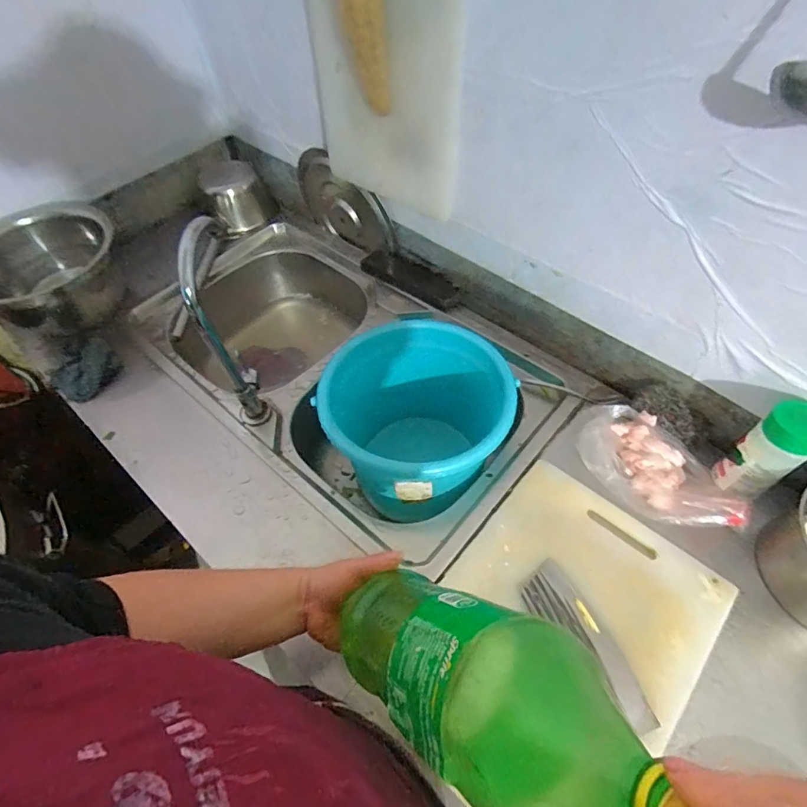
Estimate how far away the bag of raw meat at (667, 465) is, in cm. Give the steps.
Opposite edges: (605, 406), (738, 528)
Actual size ≈ 24.6 cm
Size in the image = √((738 - 605)² + (528 - 406)²) = 180 px
Focal length ≈ 470 px
Distance = focal length · actual size / size in the image = 470 · 24.6 / 180 = 64.2 cm
